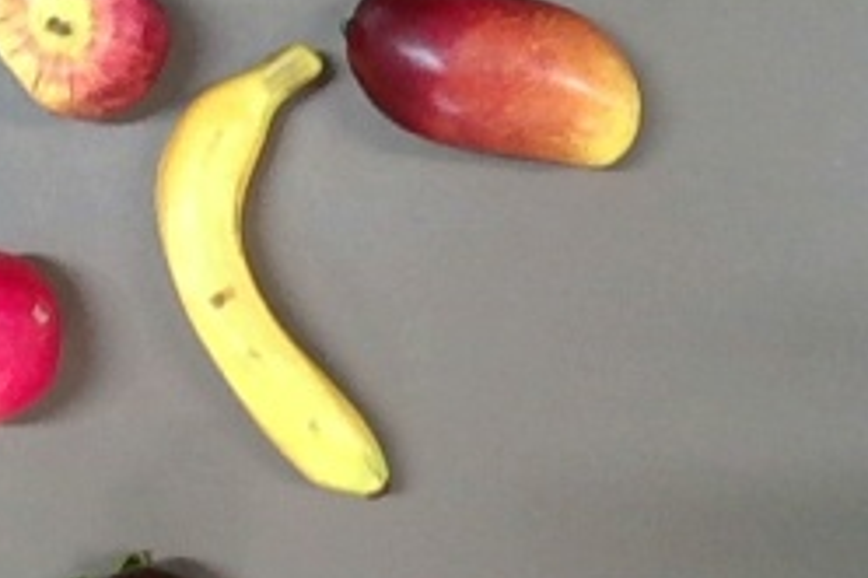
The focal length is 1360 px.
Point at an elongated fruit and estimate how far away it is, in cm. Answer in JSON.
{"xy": [470, 68], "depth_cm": 52.4}
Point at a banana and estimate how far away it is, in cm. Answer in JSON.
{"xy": [292, 401], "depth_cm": 56.3}
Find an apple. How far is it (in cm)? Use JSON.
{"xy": [75, 26], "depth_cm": 53.1}
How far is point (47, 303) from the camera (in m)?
0.568
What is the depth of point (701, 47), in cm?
56.9
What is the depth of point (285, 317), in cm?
59.6
